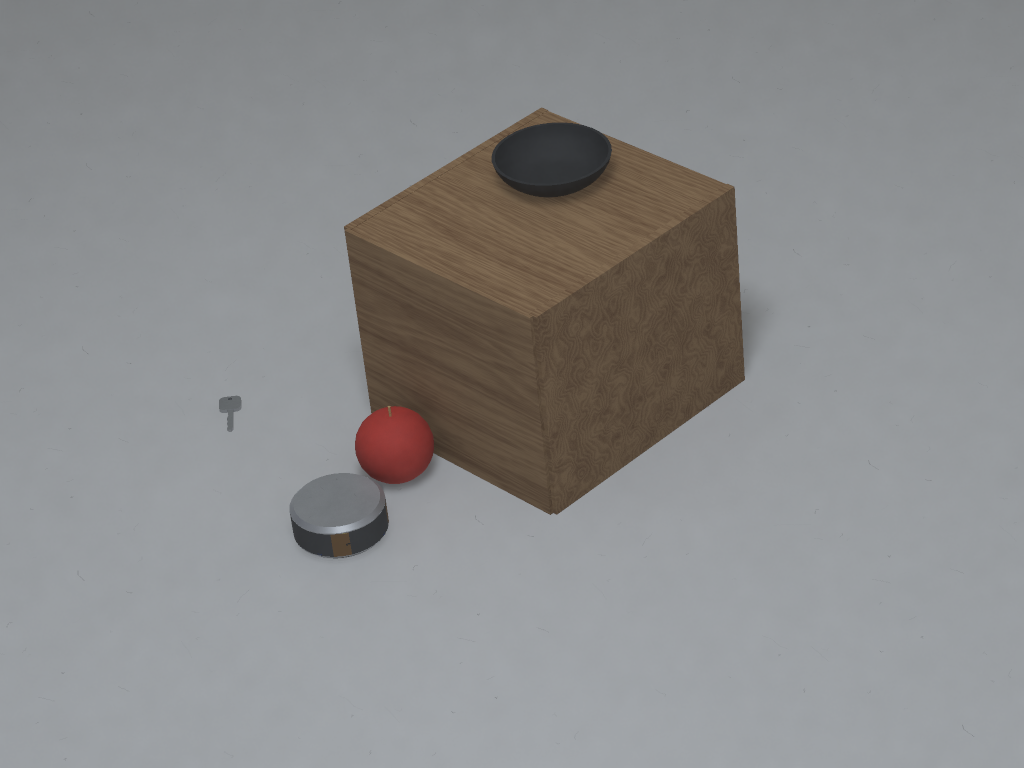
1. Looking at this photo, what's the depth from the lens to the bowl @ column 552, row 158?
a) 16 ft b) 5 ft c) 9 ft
c
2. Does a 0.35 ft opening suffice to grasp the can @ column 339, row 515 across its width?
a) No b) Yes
b
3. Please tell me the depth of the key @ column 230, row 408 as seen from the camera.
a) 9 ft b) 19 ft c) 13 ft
a
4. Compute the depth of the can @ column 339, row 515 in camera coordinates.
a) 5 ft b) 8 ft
b
